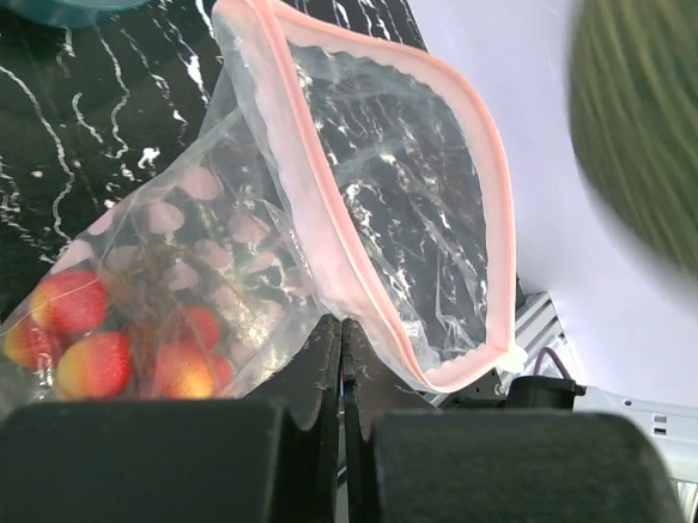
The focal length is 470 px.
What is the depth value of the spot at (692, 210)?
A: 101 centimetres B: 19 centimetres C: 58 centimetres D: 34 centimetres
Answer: C
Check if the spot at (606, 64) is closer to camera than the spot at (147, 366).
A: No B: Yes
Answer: A
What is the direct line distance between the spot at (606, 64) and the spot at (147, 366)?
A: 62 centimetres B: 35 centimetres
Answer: A
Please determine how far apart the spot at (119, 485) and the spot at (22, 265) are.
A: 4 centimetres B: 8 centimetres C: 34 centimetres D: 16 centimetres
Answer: C
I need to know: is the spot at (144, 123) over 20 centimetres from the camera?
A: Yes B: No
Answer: A
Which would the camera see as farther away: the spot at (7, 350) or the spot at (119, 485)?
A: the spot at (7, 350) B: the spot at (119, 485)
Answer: A
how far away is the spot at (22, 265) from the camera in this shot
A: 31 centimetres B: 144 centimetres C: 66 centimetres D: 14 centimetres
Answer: A
